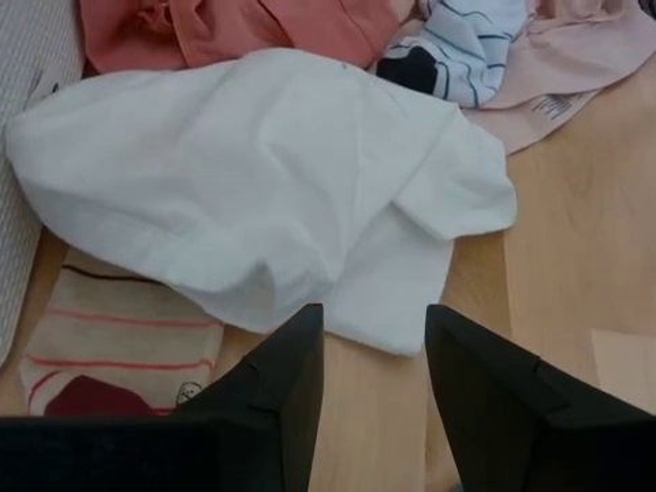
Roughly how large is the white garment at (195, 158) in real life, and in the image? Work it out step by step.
True size ≈ 19.4 cm
Endpoints: (44, 102), (449, 254)
Size in the image = sqrt((449 - 44)^2 + (254 - 102)^2) = 433 px
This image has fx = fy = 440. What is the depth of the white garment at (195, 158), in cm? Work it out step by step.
Distance from the camera = focal length * true size / size in the image = 440 * 19.4 / 433 = 19.7 cm
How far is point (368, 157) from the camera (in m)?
0.22
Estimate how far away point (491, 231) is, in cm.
25.0
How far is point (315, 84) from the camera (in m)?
0.22
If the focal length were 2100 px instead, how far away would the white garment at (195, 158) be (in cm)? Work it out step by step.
Distance from the camera = focal length * true size / size in the image = 2100 * 19.4 / 433 = 94.1 cm
